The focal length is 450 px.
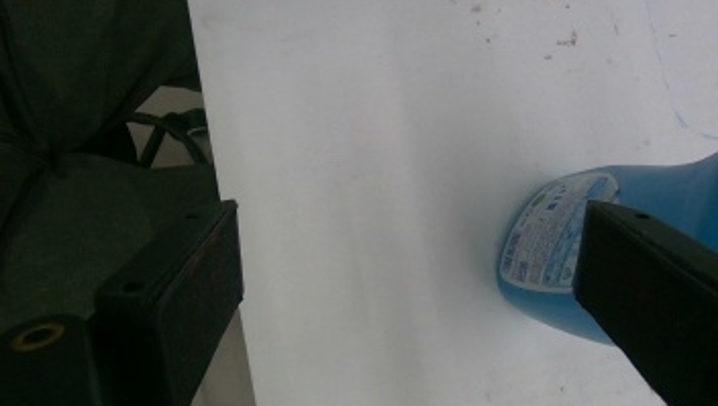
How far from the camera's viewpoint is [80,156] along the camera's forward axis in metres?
0.445

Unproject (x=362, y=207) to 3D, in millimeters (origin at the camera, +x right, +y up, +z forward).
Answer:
(2, -2, 278)

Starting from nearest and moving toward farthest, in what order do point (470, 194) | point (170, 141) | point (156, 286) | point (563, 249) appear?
point (156, 286) → point (563, 249) → point (470, 194) → point (170, 141)

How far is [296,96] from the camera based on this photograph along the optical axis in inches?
11.13

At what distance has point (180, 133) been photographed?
841 millimetres

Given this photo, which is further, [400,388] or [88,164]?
[88,164]

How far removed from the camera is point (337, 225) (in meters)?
0.277

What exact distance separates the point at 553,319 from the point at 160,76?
0.445 meters

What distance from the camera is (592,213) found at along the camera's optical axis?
0.305ft

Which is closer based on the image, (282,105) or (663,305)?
(663,305)

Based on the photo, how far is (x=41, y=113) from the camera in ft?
1.377

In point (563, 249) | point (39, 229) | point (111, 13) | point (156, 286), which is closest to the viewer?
point (156, 286)

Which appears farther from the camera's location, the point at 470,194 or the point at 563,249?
the point at 470,194

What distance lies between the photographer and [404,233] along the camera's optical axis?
278 millimetres

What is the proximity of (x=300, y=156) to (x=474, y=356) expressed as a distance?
0.540 feet

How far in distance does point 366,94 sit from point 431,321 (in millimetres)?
148

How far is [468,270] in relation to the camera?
0.277 metres

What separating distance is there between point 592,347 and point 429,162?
0.510 ft

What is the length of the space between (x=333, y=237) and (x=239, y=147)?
0.267 ft

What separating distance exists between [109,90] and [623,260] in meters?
0.490

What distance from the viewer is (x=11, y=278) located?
0.360m

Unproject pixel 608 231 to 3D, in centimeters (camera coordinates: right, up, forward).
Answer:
(5.0, -0.6, 8.8)

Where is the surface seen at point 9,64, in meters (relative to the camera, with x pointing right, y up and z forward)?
(-0.306, 0.122, 0.390)
